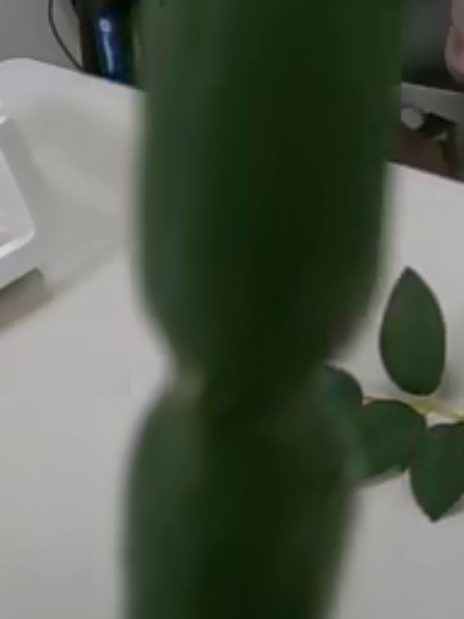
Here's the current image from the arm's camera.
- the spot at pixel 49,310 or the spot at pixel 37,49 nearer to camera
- the spot at pixel 49,310
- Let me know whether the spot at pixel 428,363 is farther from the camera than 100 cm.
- no
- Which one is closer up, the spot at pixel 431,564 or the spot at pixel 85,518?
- the spot at pixel 431,564
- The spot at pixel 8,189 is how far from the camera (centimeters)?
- ~60.0 cm
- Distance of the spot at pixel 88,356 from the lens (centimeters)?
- ~54.5 cm
